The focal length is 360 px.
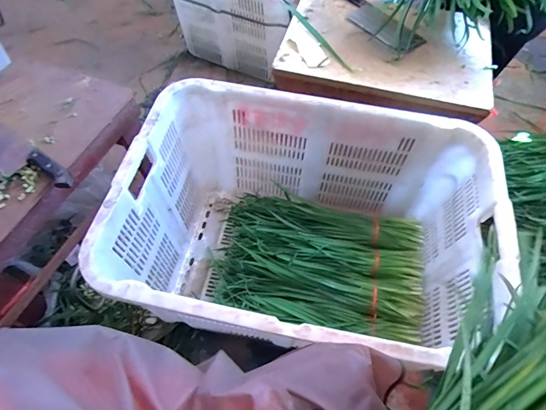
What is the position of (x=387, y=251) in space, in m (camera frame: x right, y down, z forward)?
(0.278, 0.114, 0.880)

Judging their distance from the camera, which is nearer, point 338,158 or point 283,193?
point 338,158

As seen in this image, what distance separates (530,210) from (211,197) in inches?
30.29

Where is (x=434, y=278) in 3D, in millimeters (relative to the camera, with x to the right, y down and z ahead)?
(352, 160, 789)

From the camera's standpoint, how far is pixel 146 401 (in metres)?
0.286

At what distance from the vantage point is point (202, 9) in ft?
3.885

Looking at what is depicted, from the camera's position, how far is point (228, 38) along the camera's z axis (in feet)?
4.052

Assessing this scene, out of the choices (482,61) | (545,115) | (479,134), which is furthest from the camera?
(545,115)

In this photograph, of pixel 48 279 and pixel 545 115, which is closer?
pixel 48 279

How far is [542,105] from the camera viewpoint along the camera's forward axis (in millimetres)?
1230

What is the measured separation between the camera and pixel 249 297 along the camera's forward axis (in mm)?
804

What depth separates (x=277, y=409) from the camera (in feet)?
0.959

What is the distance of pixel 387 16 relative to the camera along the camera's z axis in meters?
0.806

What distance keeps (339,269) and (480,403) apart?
0.546 m

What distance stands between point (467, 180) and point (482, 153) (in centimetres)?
6.6

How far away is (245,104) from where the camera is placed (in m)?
0.785

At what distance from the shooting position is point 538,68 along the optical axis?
4.367 feet

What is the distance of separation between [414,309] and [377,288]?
3.50 inches

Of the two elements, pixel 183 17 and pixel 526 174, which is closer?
pixel 526 174

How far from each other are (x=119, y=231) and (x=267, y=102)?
398mm

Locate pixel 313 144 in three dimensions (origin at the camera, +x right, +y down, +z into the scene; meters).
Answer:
(0.094, -0.140, 0.836)

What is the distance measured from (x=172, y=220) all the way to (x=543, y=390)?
718mm

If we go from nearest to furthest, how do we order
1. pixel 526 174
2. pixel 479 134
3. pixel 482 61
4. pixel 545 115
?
pixel 479 134
pixel 482 61
pixel 526 174
pixel 545 115
